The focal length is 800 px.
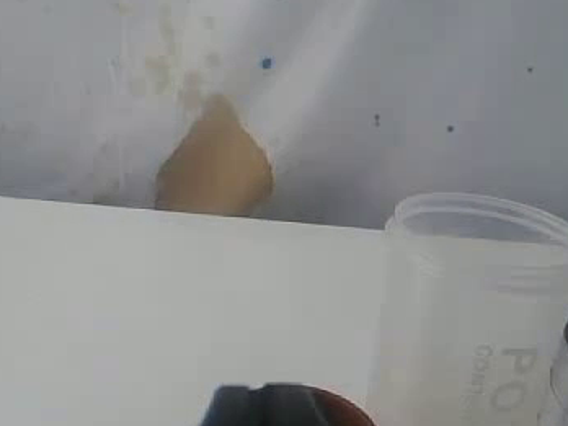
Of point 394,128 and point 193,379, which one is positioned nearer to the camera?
point 193,379

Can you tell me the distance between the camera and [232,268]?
666 millimetres

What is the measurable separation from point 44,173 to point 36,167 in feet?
0.03

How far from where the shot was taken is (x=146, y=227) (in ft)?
2.38

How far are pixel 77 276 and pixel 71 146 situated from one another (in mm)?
212

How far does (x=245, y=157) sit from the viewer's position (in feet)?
2.62

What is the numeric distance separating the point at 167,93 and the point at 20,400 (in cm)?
38.0

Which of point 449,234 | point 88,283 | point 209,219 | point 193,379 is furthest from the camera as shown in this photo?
point 209,219

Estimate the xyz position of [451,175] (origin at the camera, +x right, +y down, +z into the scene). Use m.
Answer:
(0.165, -0.037, 0.804)

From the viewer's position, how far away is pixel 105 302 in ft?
1.94

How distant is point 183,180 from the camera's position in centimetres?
80.9

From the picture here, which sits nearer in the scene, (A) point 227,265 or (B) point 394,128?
(A) point 227,265

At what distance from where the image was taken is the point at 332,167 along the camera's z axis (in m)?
0.80

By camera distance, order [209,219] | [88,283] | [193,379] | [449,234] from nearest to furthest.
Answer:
[449,234], [193,379], [88,283], [209,219]

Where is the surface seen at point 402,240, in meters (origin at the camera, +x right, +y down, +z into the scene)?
(0.060, 0.014, 0.409)

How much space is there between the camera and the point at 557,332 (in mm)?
398

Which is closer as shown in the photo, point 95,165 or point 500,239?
point 500,239

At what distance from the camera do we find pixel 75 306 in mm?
583

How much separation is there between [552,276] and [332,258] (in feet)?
1.08

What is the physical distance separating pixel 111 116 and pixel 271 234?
7.84 inches

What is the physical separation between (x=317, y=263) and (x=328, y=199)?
0.14 meters

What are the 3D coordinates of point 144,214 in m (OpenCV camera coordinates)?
(-0.132, 0.002, 0.755)

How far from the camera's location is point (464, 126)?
2.572 ft
